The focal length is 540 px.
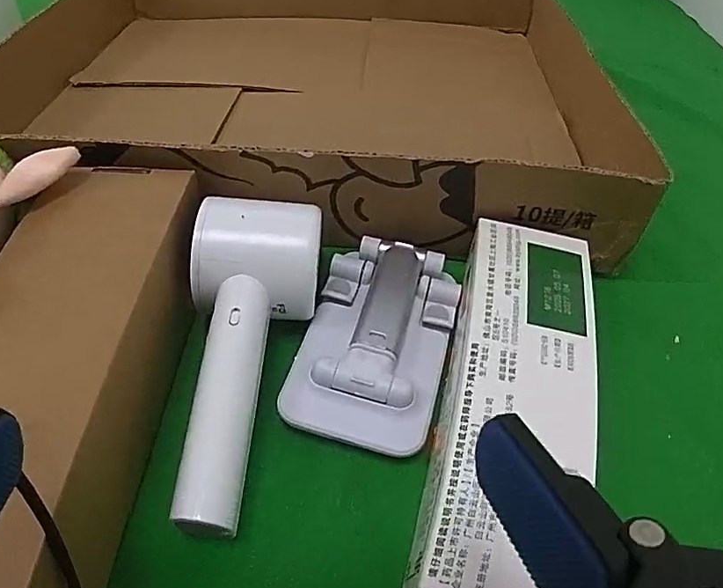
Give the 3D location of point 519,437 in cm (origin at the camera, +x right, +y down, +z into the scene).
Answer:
(3.1, 2.8, 9.9)

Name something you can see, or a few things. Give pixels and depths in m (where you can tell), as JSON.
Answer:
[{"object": "grey folding stand", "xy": [366, 357], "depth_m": 0.226}, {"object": "big open cardboard tray", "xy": [577, 172], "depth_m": 0.237}, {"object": "white-and-green box", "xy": [515, 401]}, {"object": "long carton", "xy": [67, 375], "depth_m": 0.161}]

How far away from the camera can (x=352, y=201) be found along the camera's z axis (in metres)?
0.26

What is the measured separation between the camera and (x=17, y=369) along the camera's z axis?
159mm

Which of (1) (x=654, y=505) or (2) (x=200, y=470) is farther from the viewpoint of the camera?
(1) (x=654, y=505)

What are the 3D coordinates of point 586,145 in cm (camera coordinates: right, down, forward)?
(16.3, -9.9, 34.9)

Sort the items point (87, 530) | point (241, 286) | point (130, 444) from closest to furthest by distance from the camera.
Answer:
point (87, 530), point (130, 444), point (241, 286)

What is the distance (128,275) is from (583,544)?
18.0 centimetres

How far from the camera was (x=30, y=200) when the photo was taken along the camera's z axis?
0.727 ft

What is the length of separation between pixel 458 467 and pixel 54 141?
240 mm

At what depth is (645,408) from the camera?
24.2 centimetres

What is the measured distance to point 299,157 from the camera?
24.0 centimetres

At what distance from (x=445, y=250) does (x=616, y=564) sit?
23.0cm

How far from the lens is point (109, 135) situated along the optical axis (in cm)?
34.6

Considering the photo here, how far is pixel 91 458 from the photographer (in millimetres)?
154

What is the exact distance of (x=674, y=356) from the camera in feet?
0.86

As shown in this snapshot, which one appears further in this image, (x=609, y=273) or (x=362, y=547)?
(x=609, y=273)

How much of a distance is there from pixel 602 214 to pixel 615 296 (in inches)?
2.24
